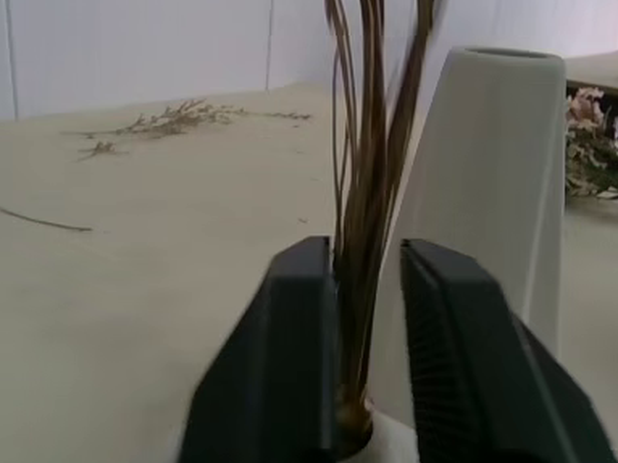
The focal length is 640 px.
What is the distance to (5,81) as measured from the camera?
0.70 meters

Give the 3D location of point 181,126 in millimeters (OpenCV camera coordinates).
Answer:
(-147, -122, 747)

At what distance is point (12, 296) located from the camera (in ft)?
1.14

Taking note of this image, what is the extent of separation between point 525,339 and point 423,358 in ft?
0.05

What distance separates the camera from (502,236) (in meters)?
0.22

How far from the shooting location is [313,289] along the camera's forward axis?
3.03 inches

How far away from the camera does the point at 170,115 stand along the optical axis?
0.80 m

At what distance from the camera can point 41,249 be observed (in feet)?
1.32

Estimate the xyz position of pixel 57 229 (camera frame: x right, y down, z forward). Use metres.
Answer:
(-0.166, -0.001, 0.430)

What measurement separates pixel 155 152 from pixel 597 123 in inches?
15.99

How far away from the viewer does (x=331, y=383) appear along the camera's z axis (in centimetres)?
6.6

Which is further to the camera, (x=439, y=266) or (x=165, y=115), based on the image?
(x=165, y=115)

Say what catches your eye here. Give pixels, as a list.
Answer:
- stems (362, 154)

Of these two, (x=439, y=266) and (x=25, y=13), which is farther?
(x=25, y=13)

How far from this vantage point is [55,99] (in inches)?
29.65

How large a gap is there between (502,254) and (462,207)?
22 mm
